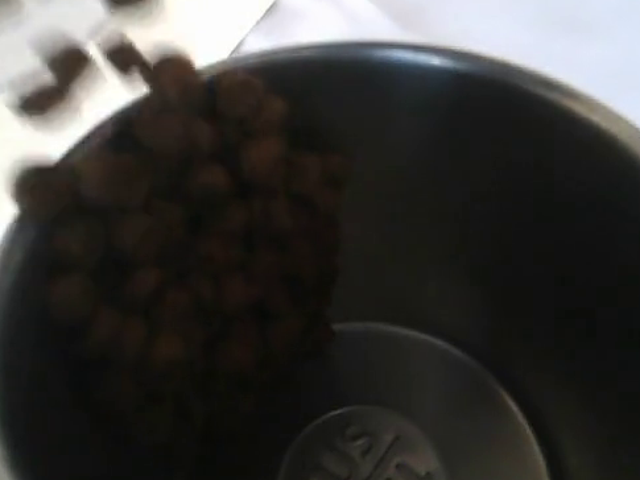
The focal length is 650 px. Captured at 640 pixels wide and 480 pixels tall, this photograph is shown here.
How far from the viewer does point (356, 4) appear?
54.2cm

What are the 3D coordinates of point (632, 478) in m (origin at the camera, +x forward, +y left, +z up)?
(0.093, -0.044, -0.033)

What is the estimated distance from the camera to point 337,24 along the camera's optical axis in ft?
1.784

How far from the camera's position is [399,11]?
534 mm

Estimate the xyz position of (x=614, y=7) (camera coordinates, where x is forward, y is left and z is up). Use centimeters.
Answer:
(49.9, -23.2, 18.4)

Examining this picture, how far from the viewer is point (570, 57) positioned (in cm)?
50.3

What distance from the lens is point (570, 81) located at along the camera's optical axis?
502 mm

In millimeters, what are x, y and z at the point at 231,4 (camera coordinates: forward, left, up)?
(519, 72, 191)

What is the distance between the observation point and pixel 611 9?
499 millimetres

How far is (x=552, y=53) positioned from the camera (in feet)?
1.660

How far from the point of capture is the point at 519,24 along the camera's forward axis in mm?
513

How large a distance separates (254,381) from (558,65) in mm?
473

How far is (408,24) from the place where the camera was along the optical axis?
1.742ft
